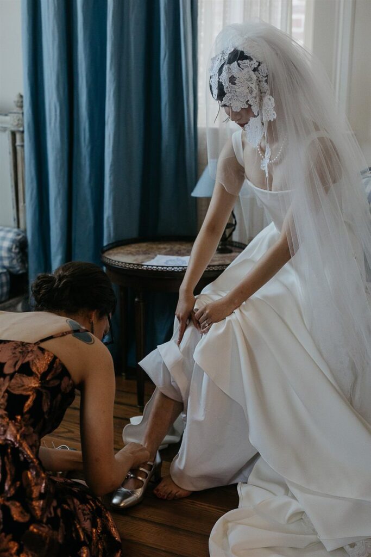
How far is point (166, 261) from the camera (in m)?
2.38
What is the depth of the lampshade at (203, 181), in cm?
247.7
